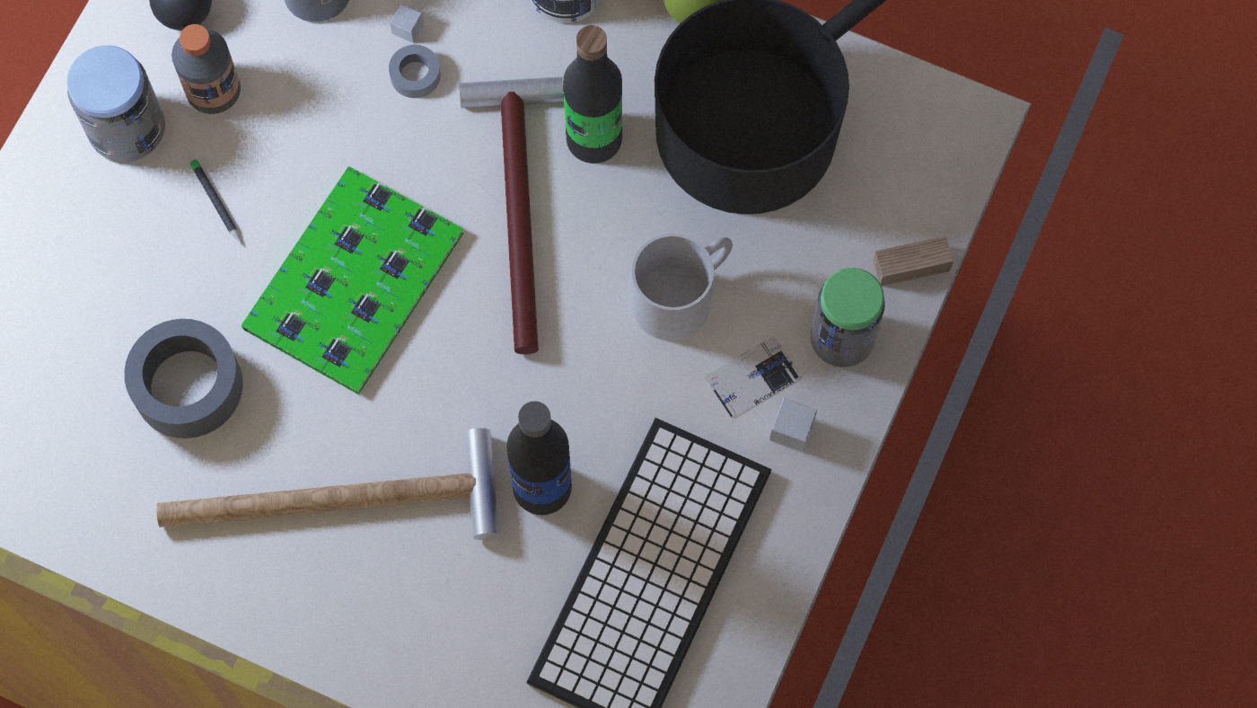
What is the direct line distance between the pot at pixel column 752, row 101 and the keyboard at pixel column 650, row 573 in m? Digits only.
Answer:
0.53
need distance the spot at pixel column 929, row 272 to the hammer at pixel column 516, row 188
(in m) Digits only.
Answer:
0.44
Is the camera closer to the spot at pixel column 989, row 385 than to the block at pixel column 793, row 425?
Answer:
no
From the viewpoint of this shot, is the keyboard at pixel column 650, row 573 under 5 m away?
Answer:
yes
Quick one: depth of the hammer at pixel column 516, row 188 in m? Digits only.
Answer:
2.50
Tell me the depth offset from the spot at pixel column 462, row 260 to the spot at pixel column 1164, row 70. (in m) Digits only.
Answer:
0.75
I want to know how far the pot at pixel column 752, row 101 is from the camera. (in m) Digits only.
Answer:
2.56
Camera distance of the spot at pixel column 597, row 156 in m? Digits only.
Answer:
2.52
